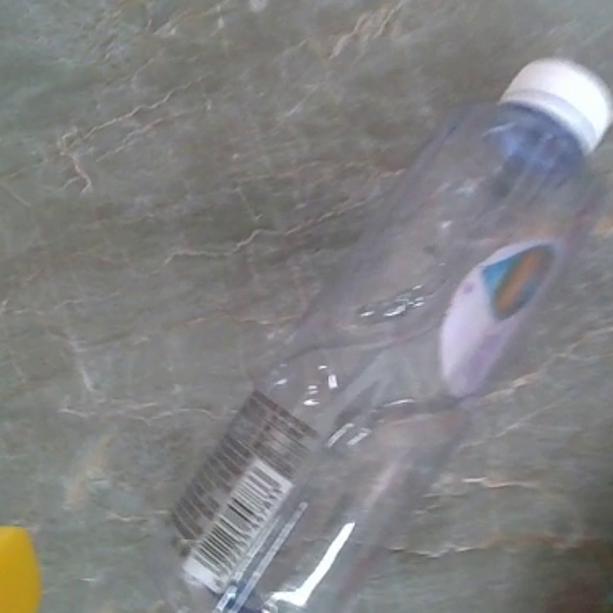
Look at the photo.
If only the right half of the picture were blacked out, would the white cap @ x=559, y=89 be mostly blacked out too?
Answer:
yes
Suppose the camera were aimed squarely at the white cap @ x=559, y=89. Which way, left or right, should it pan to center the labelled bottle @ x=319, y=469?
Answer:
left
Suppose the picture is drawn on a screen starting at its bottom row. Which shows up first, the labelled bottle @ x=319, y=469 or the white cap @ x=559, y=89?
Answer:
the labelled bottle
